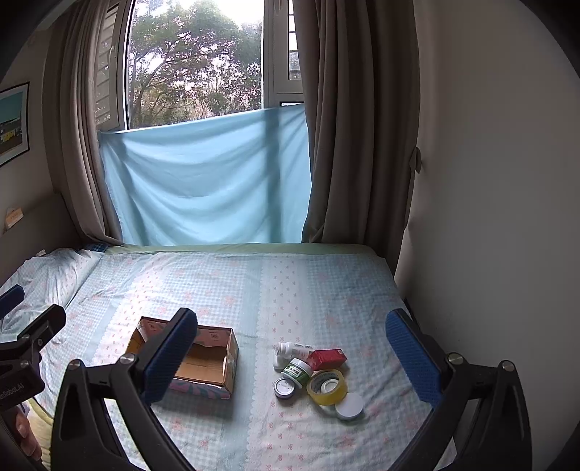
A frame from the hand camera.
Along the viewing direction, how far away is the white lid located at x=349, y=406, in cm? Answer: 41.9 centimetres
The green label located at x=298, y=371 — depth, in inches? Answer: 19.4 inches
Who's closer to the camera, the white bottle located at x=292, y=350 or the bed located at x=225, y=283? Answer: The white bottle
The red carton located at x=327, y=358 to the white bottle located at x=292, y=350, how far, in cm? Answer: 9.8 centimetres
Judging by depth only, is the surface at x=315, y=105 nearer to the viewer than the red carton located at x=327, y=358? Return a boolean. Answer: False
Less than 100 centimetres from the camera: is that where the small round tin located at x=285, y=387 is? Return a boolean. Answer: True
